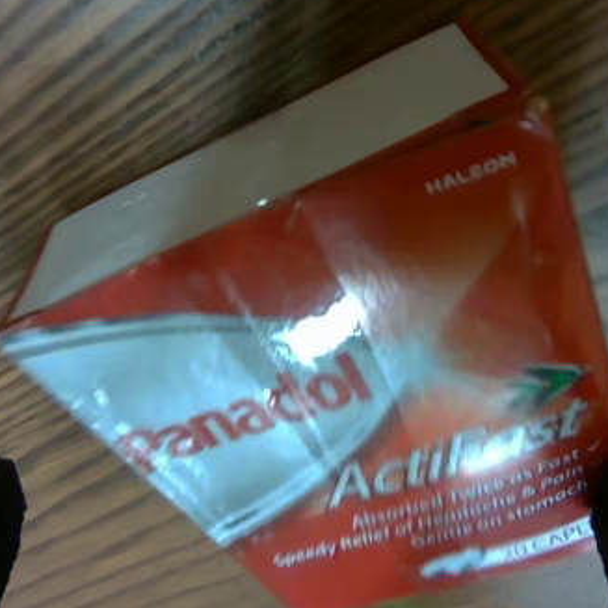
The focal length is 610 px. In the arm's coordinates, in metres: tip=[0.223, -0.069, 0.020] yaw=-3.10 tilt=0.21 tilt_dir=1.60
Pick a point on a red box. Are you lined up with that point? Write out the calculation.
Red box: at (324, 370)
Going straight down, the gripper lands at: (298, 496)
Error right in the picture: about 0.003 m
Error up in the picture: about 0.028 m
Picture right, in the arm's axes = (cos(yaw), sin(yaw)) = (cos(-3.10), sin(-3.10)) = (-0.999, -0.042)
Picture up, in the arm's axes = (-sin(yaw), cos(yaw)) = (0.042, -0.999)
Move = error right * picture right + error up * picture up = 0.003 * (-0.999, -0.042) + 0.028 * (0.042, -0.999) = (-0.002, -0.028) m
Target = tip + move = (0.223, -0.069) + (-0.002, -0.028) = (0.221, -0.097) m
Length of the move = sqrt((-0.002)^2 + (-0.028)^2) = 0.028 m
Lined up (within 0.02 m)? 0.028 >= 0.02, so no
